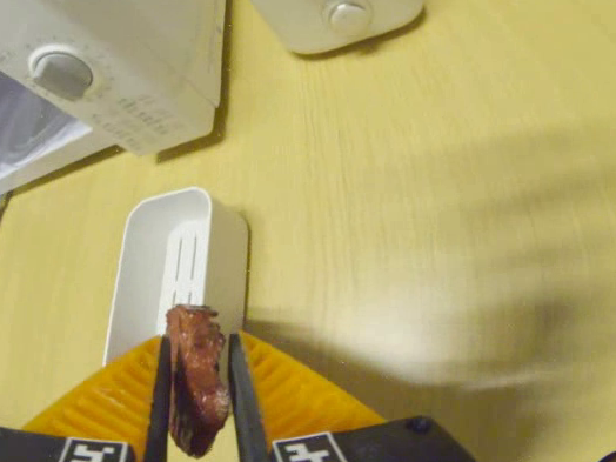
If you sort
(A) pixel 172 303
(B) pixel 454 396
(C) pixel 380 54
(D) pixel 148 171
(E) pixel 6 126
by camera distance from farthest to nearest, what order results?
(E) pixel 6 126 → (D) pixel 148 171 → (C) pixel 380 54 → (A) pixel 172 303 → (B) pixel 454 396

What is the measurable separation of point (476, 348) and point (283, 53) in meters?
0.308

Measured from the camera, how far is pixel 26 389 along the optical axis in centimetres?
27.0

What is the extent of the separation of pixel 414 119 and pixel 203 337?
0.669 feet

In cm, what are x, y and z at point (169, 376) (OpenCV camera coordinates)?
(-4.3, 5.8, 11.4)

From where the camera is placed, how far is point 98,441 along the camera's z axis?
0.065 metres

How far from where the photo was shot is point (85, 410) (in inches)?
3.20

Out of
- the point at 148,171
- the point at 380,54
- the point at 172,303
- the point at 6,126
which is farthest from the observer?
the point at 6,126

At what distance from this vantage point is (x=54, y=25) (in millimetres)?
147

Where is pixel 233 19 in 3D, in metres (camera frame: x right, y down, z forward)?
(-0.068, -0.275, 0.366)

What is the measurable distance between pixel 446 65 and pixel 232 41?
23.1 centimetres

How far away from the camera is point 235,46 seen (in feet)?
1.133

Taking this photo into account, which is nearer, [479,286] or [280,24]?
[479,286]

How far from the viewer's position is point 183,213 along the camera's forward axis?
0.248 metres

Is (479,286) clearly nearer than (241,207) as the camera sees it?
Yes

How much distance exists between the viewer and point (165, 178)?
1.024ft

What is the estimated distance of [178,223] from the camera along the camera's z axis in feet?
0.834

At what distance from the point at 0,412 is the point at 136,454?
0.390m

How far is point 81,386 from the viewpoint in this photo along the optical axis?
0.305 ft

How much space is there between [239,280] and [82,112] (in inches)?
7.00

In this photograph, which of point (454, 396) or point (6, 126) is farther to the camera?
point (6, 126)

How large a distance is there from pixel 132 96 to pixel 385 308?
224 mm

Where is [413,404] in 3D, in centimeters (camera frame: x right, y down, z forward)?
(6.5, 10.4, 17.8)
